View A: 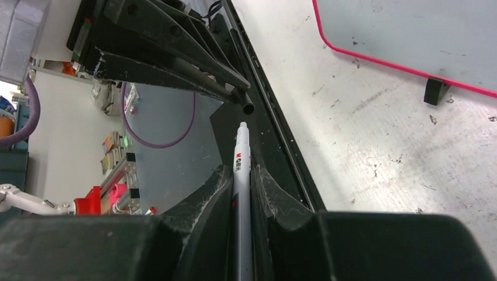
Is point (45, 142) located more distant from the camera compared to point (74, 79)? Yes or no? no
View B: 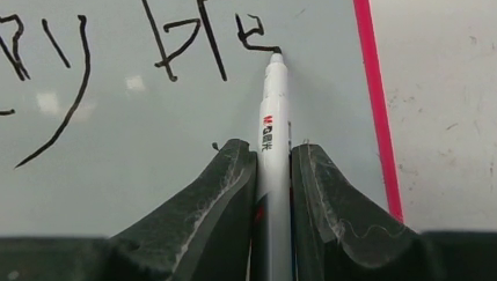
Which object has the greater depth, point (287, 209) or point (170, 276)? point (287, 209)
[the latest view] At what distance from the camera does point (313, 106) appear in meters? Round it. around 0.2 m
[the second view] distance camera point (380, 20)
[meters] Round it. around 0.4 m
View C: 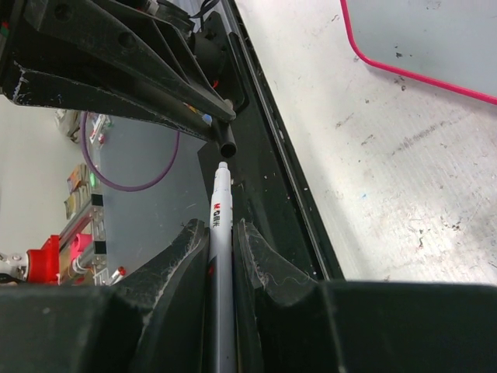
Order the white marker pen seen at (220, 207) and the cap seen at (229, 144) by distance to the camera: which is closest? the white marker pen
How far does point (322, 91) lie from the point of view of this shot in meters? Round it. around 0.4 m
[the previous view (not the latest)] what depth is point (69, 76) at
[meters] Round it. around 0.2 m
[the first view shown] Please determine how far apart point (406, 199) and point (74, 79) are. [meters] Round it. around 3.1 m
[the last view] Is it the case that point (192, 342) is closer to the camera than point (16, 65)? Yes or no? yes
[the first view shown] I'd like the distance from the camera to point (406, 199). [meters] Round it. around 0.3 m
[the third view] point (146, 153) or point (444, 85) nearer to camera point (444, 85)
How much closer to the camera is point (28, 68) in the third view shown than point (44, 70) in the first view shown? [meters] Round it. 2.3 m
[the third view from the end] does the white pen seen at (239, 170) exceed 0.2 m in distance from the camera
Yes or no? no
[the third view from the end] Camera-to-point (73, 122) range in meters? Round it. around 2.3 m
